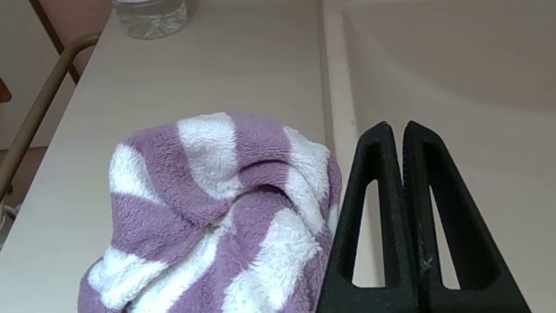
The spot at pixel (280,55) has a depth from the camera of 47 centimetres.
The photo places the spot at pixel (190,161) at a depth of 26 centimetres.
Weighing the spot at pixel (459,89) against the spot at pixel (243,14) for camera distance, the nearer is the spot at pixel (459,89).
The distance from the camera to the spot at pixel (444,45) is 43 centimetres.
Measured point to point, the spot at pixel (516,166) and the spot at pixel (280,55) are 23 centimetres apart.
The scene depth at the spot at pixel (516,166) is 40 centimetres.
